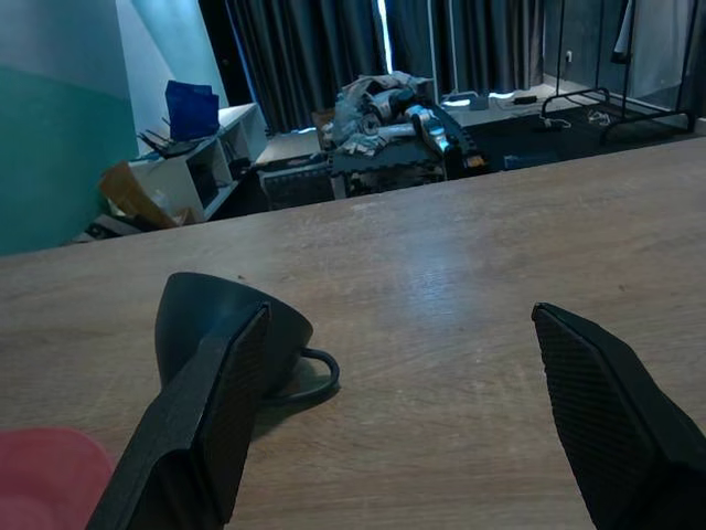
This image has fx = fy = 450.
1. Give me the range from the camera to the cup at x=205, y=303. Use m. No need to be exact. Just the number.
0.24
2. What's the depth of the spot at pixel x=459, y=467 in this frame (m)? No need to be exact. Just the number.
0.20
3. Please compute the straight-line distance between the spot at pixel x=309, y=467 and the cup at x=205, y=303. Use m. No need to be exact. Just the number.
0.10
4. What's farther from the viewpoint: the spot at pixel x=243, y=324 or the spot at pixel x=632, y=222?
spot at pixel x=632, y=222
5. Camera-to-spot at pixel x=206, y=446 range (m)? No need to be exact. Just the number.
0.07
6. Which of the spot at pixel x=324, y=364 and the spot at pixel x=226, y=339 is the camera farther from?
spot at pixel x=324, y=364
